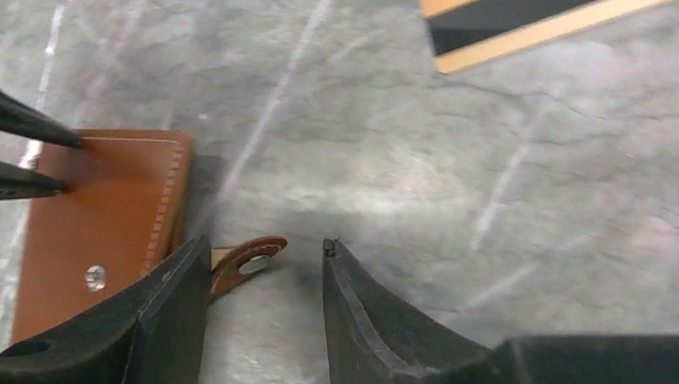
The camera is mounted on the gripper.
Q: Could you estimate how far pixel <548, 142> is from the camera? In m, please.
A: 0.139m from the camera.
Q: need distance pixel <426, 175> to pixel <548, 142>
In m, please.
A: It's about 0.032m.
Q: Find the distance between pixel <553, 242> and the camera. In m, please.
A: Approximately 0.136m.
